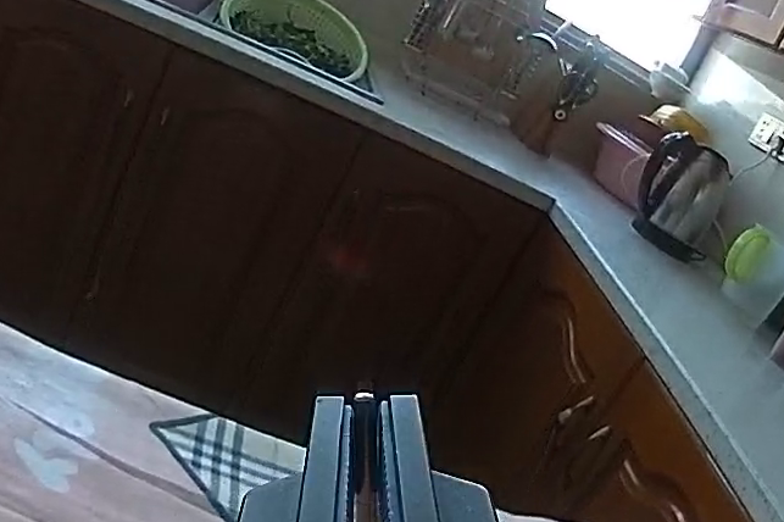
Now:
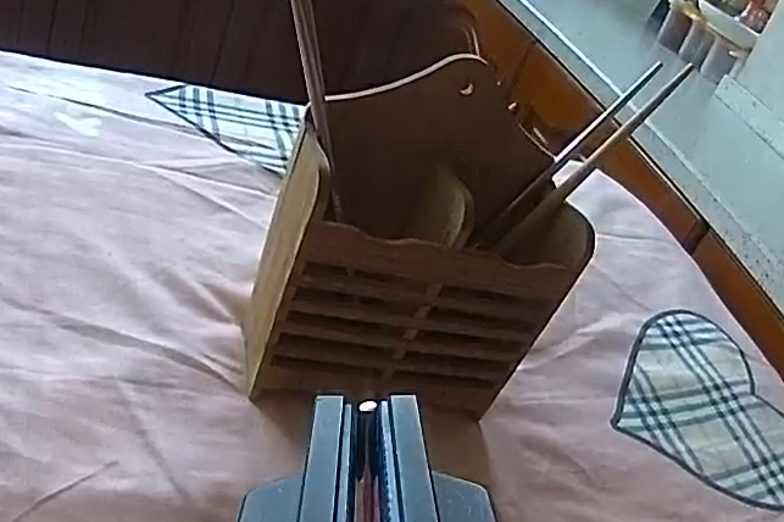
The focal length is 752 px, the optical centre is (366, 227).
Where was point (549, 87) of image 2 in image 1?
[652, 418]
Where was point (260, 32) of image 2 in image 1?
[335, 288]
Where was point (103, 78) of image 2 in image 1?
[101, 388]
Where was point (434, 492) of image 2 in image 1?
on the gripper
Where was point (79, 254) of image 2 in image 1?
out of view
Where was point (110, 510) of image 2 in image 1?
out of view
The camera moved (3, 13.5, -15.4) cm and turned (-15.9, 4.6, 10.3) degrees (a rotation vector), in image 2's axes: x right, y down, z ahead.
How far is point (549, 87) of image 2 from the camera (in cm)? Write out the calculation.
In image 1: (652, 418)
Lens distortion: too large to triangulate
Depth ≈ 107.0 cm
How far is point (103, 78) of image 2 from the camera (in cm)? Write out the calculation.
In image 1: (101, 388)
Lens distortion: too large to triangulate
Depth ≈ 60.1 cm
